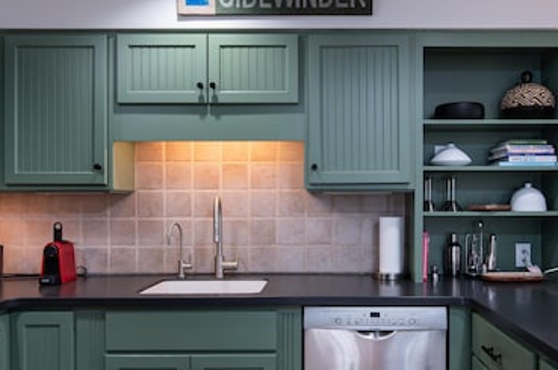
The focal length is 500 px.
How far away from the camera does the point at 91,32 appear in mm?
2496

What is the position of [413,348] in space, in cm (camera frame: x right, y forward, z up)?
(58, 208, -70)

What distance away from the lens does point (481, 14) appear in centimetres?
236

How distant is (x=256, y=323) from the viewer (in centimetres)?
212

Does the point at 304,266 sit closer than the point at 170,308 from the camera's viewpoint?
No

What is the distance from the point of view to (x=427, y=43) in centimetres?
241

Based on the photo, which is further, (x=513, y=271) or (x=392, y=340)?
(x=513, y=271)

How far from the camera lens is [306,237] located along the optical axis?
108 inches

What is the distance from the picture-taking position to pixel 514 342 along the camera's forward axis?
160 centimetres

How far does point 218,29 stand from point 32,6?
910 millimetres

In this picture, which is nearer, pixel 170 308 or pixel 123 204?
pixel 170 308

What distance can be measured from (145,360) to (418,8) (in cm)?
203

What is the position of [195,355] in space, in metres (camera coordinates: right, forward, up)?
(-0.35, 2.12, -0.73)

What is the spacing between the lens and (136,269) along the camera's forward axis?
2786 mm

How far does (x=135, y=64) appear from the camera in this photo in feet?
8.11

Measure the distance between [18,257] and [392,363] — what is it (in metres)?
2.06

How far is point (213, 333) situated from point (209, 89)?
1.14 m

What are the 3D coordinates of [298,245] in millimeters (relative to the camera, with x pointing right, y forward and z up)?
(114, 2743, -335)

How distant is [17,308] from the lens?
216 cm

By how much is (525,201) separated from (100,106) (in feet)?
7.07

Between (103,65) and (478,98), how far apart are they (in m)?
1.95
